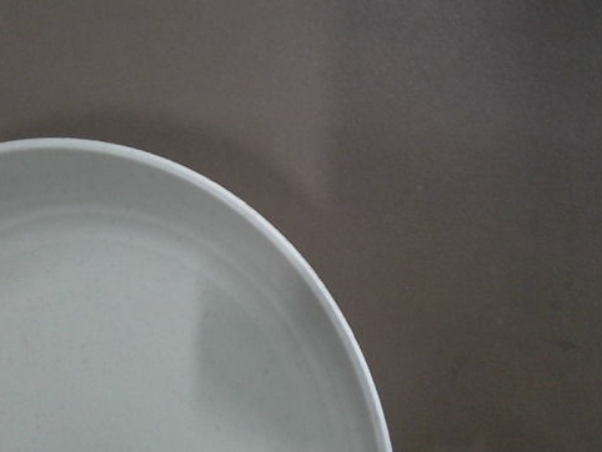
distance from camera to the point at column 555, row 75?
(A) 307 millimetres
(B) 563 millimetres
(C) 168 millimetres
(C) 168 millimetres
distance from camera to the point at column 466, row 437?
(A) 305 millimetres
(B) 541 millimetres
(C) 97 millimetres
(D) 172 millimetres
(D) 172 millimetres
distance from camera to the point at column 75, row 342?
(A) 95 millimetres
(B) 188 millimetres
(B) 188 millimetres
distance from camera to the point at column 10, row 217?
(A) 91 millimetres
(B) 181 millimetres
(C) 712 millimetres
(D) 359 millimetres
(B) 181 millimetres
